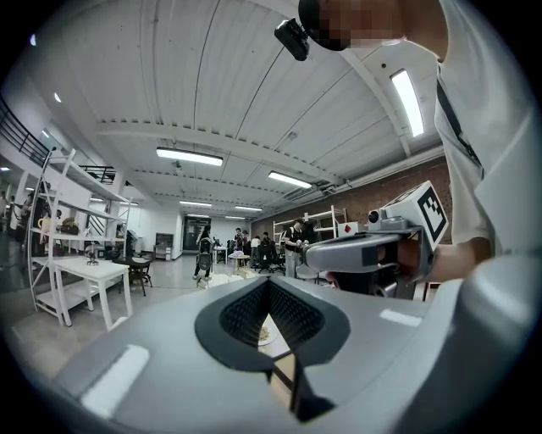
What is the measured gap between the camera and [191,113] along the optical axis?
1418mm

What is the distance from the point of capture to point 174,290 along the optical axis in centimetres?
222.2

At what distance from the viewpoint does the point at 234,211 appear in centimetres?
543.0

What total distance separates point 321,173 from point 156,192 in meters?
6.068

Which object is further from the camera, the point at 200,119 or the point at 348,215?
the point at 348,215

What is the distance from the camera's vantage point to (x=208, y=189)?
4243 millimetres

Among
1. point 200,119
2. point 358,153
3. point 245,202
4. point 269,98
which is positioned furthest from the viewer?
point 245,202

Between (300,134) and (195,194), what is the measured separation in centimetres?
446.5

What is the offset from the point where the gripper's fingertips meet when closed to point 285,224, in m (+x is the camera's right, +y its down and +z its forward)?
(0.694, 0.312, 5.092)

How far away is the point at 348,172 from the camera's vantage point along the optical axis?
309.9 cm

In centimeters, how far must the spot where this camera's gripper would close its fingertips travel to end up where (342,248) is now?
7.6

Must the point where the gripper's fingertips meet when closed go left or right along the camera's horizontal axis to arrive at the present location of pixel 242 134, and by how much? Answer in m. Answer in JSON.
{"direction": "left", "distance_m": 0.457}

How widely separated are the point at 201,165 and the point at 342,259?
3.490 m

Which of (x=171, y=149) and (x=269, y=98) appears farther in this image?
(x=171, y=149)

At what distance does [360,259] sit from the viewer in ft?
0.374

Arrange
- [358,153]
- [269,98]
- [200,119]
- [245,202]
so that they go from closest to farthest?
[269,98] < [200,119] < [358,153] < [245,202]

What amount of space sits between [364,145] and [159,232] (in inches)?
298.87

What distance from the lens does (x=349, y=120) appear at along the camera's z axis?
1.544m

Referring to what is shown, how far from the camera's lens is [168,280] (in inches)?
104.00

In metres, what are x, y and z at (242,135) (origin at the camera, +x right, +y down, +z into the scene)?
(-0.452, -1.394, 1.996)

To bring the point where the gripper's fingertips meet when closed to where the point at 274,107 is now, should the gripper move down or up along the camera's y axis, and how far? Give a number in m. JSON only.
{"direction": "up", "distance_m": 1.552}

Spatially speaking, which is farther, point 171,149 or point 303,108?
point 171,149

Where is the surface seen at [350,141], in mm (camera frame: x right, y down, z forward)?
(1548, -1395, 2001)

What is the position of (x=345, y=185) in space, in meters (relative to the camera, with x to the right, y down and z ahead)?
(2.047, -0.798, 3.053)

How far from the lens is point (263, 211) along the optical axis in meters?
5.554

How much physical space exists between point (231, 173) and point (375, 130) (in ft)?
11.055

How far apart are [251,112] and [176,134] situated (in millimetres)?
1247
